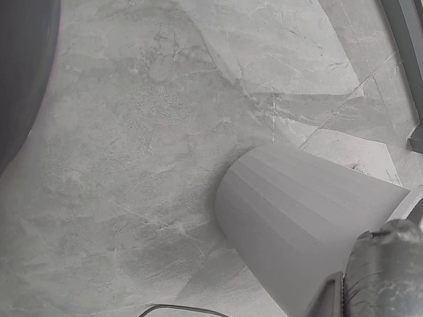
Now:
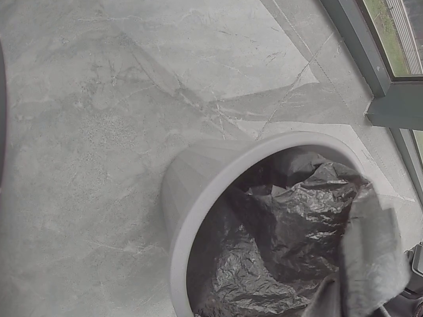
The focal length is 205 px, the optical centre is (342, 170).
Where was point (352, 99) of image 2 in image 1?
[399, 121]
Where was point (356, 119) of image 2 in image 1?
[399, 142]
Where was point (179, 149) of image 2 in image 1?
[227, 138]
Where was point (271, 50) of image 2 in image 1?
[334, 59]
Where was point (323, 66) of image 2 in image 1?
[379, 84]
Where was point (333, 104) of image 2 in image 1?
[381, 123]
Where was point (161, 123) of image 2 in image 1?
[215, 109]
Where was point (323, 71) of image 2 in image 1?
[378, 89]
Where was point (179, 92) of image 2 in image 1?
[239, 82]
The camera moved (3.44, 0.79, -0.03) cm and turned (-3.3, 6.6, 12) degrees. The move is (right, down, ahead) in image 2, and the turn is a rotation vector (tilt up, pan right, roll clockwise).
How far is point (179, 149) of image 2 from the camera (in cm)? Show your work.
Match in image 1: (227, 138)
Lens distortion: too large to triangulate
Depth ≈ 26.4 cm
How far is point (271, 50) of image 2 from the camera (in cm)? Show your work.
Match in image 1: (334, 59)
Lens distortion: too large to triangulate
Depth ≈ 34.9 cm
